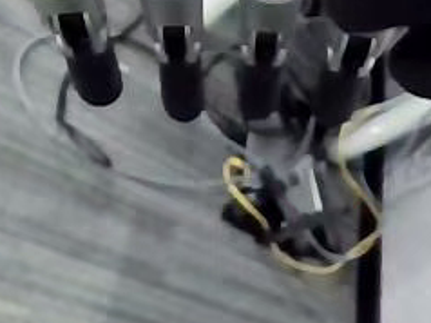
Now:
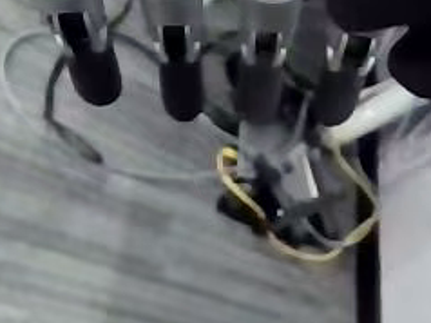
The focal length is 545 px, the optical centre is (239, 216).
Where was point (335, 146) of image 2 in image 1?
[341, 160]
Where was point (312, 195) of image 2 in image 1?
[316, 208]
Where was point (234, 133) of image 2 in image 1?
[242, 143]
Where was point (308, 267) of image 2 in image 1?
[309, 280]
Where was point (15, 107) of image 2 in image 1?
[28, 108]
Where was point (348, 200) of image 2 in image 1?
[352, 214]
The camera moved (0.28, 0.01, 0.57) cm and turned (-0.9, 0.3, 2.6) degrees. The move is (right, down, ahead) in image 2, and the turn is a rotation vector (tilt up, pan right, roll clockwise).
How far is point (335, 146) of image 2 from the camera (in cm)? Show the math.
Match in image 1: (341, 160)
Lens distortion: small
Corrected for the turn = (341, 160) rotated by (0.9, -0.3, -2.6) degrees = (335, 147)
Parallax in y = 147 − 146 = 1 px, too small to triangulate
Depth ≈ 102.0 cm
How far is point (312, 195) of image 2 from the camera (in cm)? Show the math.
Match in image 1: (316, 208)
Lens distortion: small
Corrected for the turn = (316, 208) rotated by (0.9, -0.3, -2.6) degrees = (312, 196)
Parallax in y = 196 − 195 = 1 px, too small to triangulate
Depth ≈ 94.1 cm
